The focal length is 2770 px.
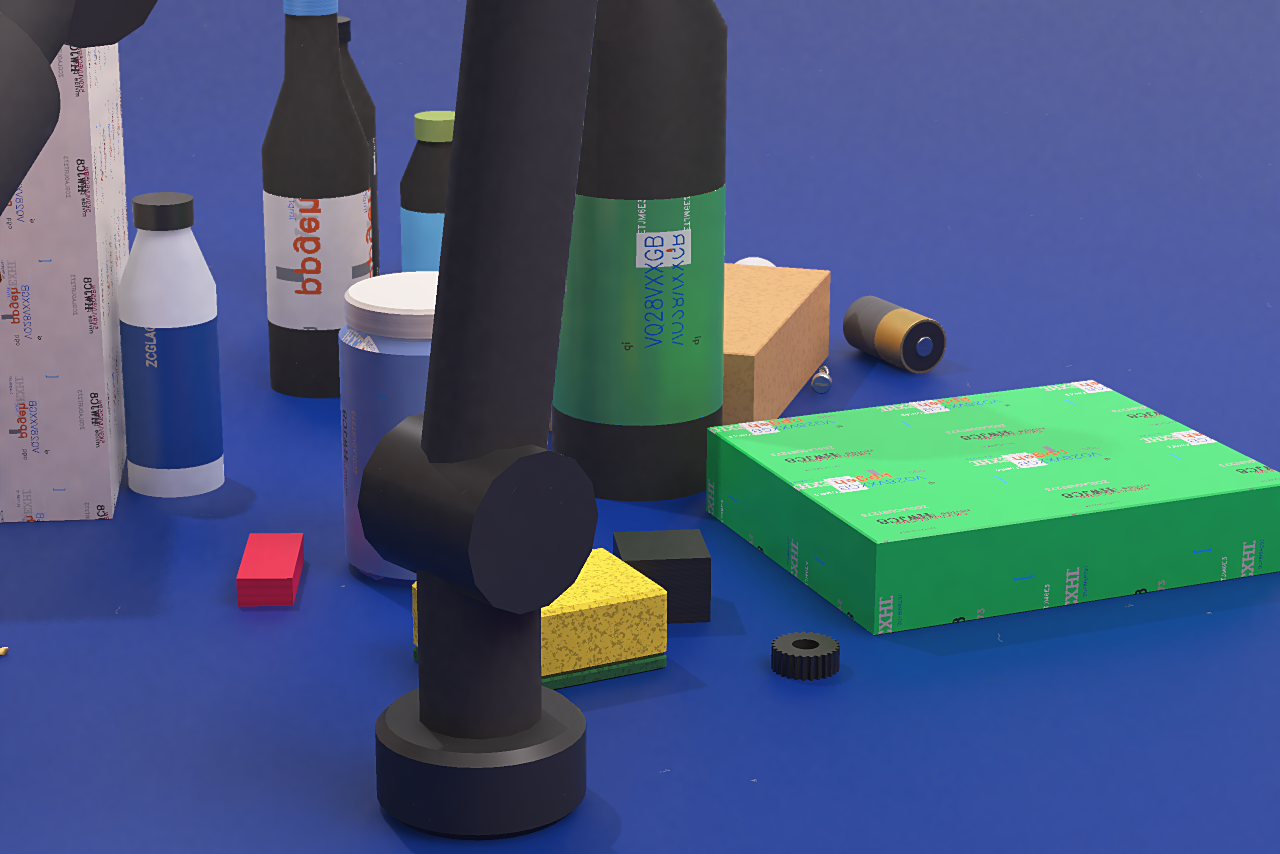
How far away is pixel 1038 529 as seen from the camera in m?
1.238

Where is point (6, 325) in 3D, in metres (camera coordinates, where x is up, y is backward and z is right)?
(0.049, -1.330, -0.304)

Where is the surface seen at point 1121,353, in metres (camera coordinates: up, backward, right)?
(0.044, -1.658, 0.288)

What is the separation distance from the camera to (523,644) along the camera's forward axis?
1023 mm

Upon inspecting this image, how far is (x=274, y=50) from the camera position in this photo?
8.779ft

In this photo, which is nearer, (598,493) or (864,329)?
(598,493)

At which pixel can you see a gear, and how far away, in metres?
[805, 656], 1.169 metres

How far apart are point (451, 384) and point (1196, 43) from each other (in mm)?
1877

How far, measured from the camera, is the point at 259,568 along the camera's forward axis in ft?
4.138

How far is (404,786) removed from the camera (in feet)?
3.362

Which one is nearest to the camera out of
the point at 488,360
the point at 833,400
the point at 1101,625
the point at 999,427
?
the point at 488,360

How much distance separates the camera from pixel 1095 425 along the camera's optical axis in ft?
4.496

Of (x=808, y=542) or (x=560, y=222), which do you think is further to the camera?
(x=808, y=542)

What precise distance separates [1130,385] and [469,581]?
70.0 cm

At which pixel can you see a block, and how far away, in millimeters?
[270, 569], 1260 millimeters

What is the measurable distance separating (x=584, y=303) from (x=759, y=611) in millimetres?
207

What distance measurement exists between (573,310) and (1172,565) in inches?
12.64

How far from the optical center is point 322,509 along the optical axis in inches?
54.38

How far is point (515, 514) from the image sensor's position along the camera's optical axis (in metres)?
0.992
